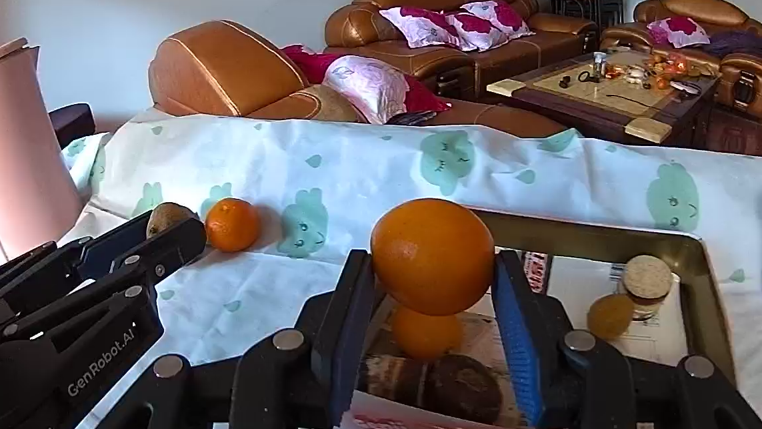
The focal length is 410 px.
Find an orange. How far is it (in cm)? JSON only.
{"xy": [433, 251], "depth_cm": 11.2}
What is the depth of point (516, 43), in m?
2.81
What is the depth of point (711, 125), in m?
2.45
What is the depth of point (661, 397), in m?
0.06
